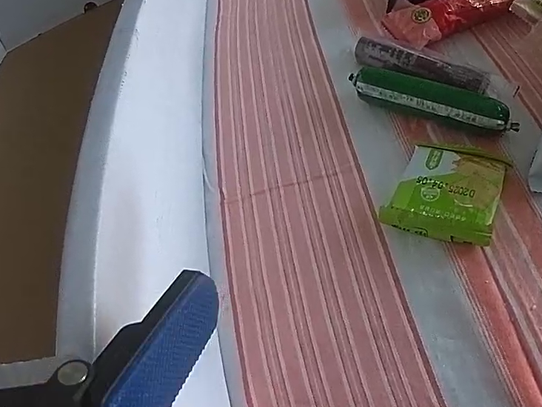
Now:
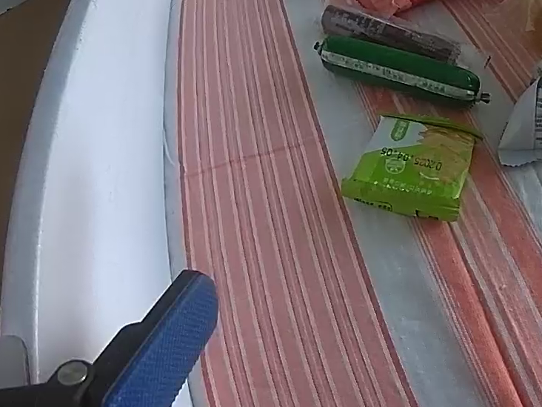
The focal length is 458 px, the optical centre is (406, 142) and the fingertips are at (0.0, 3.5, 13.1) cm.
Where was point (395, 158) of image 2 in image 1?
[430, 186]
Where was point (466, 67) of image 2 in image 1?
[495, 96]
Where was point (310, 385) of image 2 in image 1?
[349, 402]
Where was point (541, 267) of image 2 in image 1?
out of view
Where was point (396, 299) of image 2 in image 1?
[432, 319]
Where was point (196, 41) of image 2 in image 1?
[231, 71]
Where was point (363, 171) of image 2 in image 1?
[399, 199]
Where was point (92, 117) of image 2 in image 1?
[136, 145]
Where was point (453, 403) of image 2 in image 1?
out of view
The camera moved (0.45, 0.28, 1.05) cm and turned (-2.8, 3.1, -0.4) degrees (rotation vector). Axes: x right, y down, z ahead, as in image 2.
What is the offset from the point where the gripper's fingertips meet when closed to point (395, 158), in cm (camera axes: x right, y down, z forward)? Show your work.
In image 1: (430, 186)
Lens distortion: small
Without the rotation = (430, 186) rotated by (2.8, -3.1, 0.4) degrees = (405, 164)
Shift in x = 405 − 395 = 10 px
Pixels from centre = 405 − 406 = -1 px
Depth = (focal length × move right − pixels from centre × move ahead) ÷ shift = (458 × 0.45 − (-1) × 1.05) ÷ 10 = (206.1 − (-1.05)) ÷ 10 = 207.15 ÷ 10 = 20.7 cm
Right of the camera = (x − centre x) × depth ÷ focal length = (395 − 406) × 20.7 ÷ 458 = -0.5 cm
Down from the camera = (y − centre y) × depth ÷ focal length = (158 − 142) × 20.7 ÷ 458 = 0.7 cm
From the fingertips = (right, down, depth) − fingertips = (-0.5, 0.7, 20.7) − (0.0, 3.5, 13.1) = (-0.5, -2.8, 7.6) cm
Between the fingers? no
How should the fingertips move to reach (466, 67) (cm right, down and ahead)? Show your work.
In image 1: (495, 96)
Lens distortion: small
Without the rotation = (495, 96) rotated by (2.8, -3.1, 0.4) degrees = (470, 74)
Shift in y = 74 − 67 = 7 px, too small to triangulate
Estimated depth ≈ 26.1 cm
Right of the camera = (x − centre x) × depth ÷ focal length = (466 − 406) × 26.1 ÷ 458 = 3.4 cm
Down from the camera = (y − centre y) × depth ÷ focal length = (67 − 142) × 26.1 ÷ 458 = -4.3 cm
From the fingertips = (right, down, depth) − fingertips = (3.4, -4.3, 26.1) − (0.0, 3.5, 13.1) = (3.4, -7.8, 13.0) cm
Between the fingers? no
